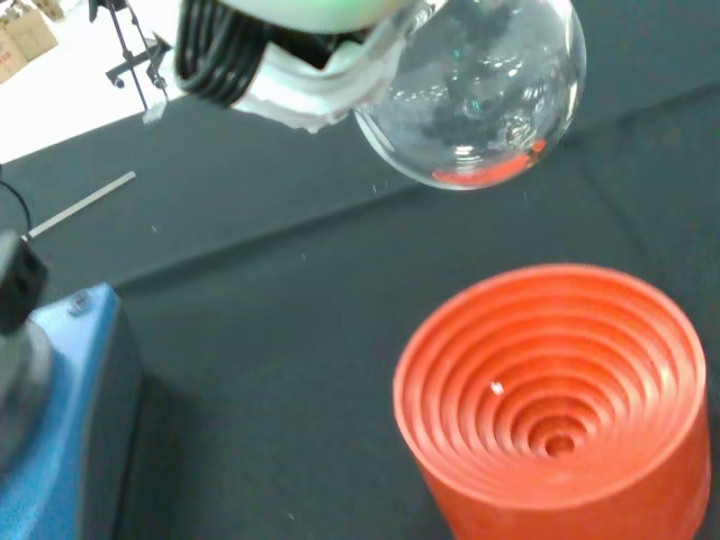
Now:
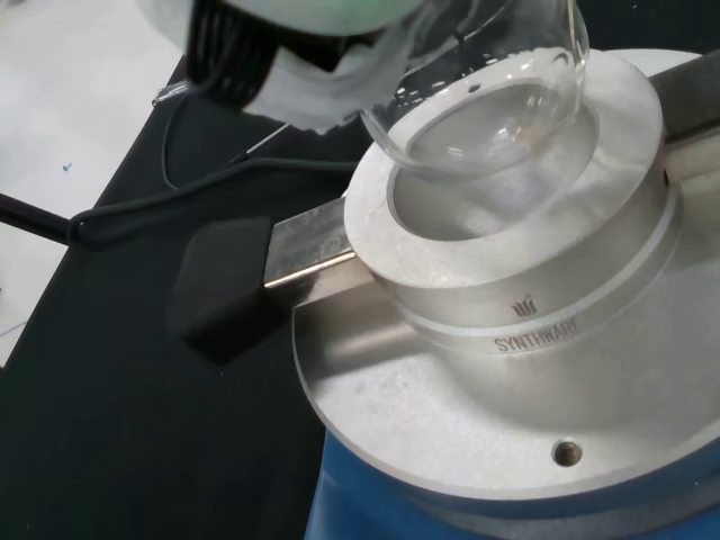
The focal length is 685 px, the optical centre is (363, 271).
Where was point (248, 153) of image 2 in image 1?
out of view
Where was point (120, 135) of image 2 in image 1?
out of view
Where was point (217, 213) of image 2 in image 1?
out of view
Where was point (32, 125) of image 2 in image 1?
out of view
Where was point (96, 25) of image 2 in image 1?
out of view
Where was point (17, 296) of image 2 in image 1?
out of view
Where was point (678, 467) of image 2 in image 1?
out of view
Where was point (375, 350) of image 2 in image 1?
out of view
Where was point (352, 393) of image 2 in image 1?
out of view
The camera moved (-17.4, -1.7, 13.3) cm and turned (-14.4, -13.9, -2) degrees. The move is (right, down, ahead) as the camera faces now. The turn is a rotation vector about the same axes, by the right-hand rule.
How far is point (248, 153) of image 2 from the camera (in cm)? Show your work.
Same point in image 1: out of view, so can't triangulate
Depth ~ 47.8 cm
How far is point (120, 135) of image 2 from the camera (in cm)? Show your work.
Same point in image 1: out of view, so can't triangulate
Depth ~ 256.7 cm
